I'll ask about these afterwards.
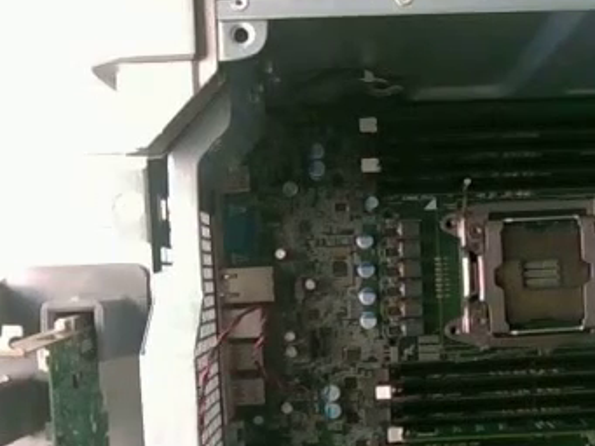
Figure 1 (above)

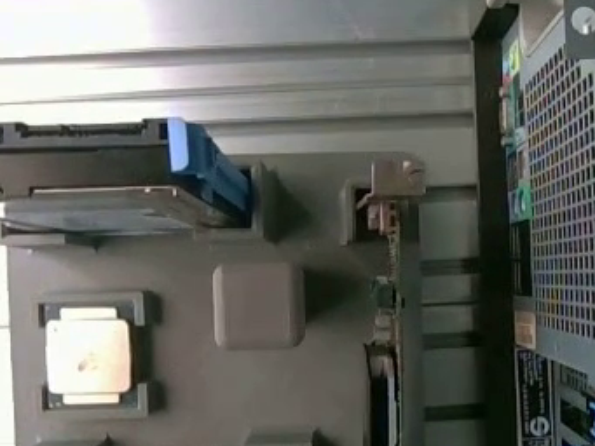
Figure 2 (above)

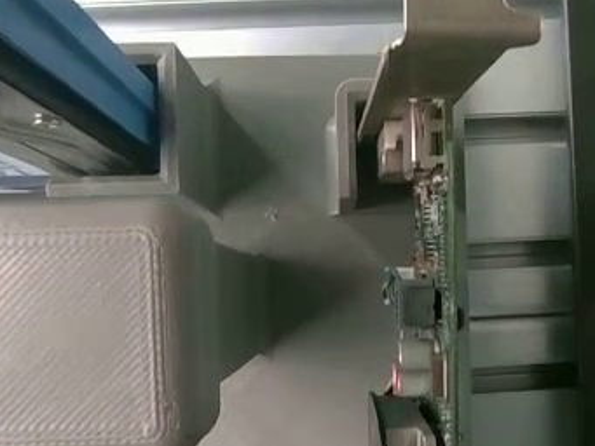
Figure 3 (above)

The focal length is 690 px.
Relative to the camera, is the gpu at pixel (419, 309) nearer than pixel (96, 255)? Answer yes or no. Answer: no
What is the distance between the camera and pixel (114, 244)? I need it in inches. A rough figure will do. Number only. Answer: 3
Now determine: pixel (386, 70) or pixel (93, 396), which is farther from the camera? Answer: pixel (386, 70)
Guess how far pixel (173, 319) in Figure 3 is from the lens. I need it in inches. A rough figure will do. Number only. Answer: 3
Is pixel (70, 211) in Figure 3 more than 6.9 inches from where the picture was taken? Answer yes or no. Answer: no
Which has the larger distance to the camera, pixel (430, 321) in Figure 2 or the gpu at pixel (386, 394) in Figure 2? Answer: pixel (430, 321) in Figure 2
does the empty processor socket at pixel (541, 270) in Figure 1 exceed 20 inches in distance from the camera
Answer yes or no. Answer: no
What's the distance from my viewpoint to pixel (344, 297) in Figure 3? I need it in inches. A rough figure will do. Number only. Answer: 8
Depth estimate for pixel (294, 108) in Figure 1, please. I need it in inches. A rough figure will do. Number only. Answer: 14
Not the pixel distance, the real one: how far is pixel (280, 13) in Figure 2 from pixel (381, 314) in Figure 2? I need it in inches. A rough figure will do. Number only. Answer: 7
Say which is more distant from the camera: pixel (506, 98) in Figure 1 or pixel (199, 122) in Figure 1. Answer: pixel (506, 98) in Figure 1
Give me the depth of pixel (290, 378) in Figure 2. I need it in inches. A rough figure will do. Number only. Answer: 14
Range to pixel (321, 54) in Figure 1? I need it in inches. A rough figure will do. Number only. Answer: 11
